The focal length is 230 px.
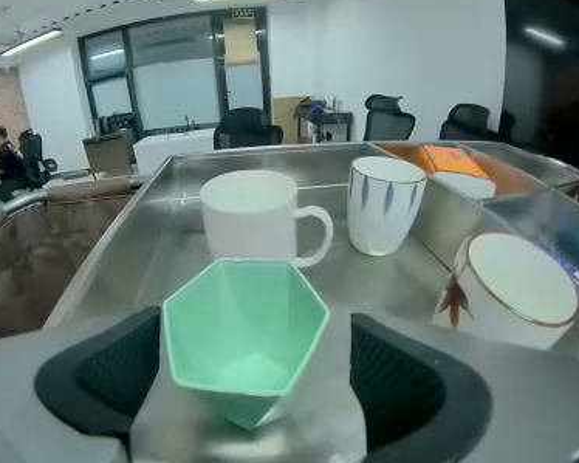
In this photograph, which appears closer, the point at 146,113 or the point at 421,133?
the point at 421,133

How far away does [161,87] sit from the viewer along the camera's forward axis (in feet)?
10.639

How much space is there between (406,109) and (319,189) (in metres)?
2.038

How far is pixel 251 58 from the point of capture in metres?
3.270

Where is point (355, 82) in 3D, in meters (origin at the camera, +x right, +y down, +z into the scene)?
(0.844, -1.759, 2.470)

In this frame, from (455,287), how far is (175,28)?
4.690m

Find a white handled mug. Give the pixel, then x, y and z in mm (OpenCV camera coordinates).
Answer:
(253, 214), at (-25, -12, 162)

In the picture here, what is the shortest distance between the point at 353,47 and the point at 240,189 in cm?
308.5

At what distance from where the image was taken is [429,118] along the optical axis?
64.23 inches

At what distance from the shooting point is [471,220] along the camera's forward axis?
0.205 m

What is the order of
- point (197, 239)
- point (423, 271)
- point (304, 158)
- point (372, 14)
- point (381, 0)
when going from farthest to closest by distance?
point (372, 14)
point (381, 0)
point (304, 158)
point (197, 239)
point (423, 271)

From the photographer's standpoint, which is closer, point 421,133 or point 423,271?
point 423,271

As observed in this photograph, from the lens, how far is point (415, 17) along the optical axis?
1.356 meters

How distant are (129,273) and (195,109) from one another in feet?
14.265

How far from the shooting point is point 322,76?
3238mm

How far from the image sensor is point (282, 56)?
3.138 m

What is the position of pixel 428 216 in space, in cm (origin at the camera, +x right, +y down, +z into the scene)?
(16.2, -1.5, 25.9)

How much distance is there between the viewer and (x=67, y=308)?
0.335 feet

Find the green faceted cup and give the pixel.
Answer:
(237,339)
